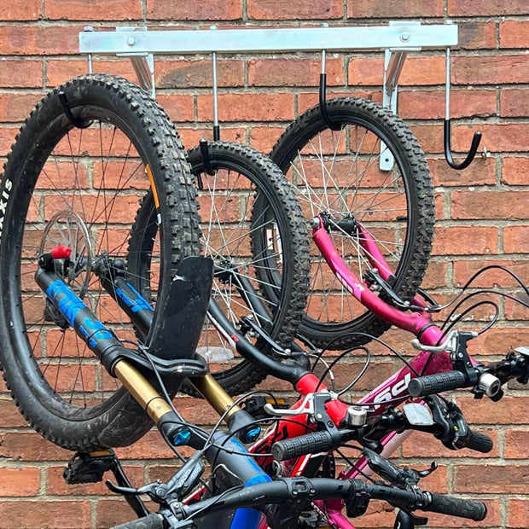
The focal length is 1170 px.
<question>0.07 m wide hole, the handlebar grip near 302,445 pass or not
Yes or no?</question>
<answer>yes</answer>
